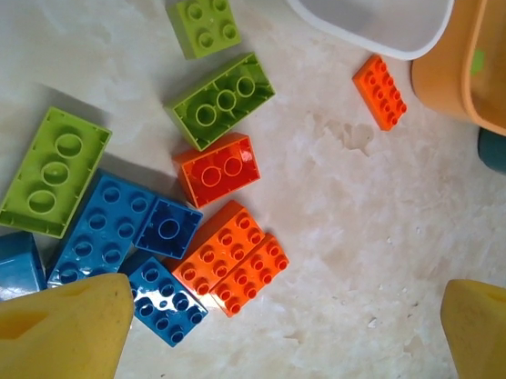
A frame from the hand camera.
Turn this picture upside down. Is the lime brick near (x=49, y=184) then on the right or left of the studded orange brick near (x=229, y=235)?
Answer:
Right
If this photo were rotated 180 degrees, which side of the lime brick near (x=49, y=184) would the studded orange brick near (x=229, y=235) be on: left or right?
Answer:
Left
